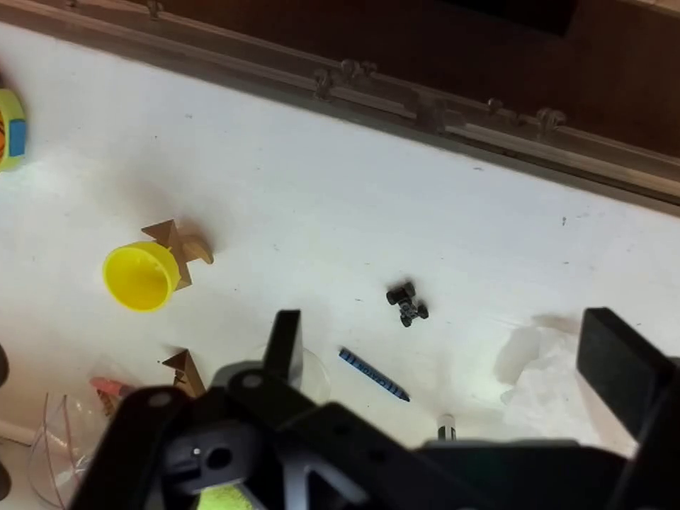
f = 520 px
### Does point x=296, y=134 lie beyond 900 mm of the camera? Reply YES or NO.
NO

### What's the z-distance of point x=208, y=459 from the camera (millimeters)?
112 mm

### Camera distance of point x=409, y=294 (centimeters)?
46.8 cm

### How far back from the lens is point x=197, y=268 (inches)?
19.9 in

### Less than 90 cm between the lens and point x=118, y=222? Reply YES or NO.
YES

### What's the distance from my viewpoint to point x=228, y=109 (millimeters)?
443 mm

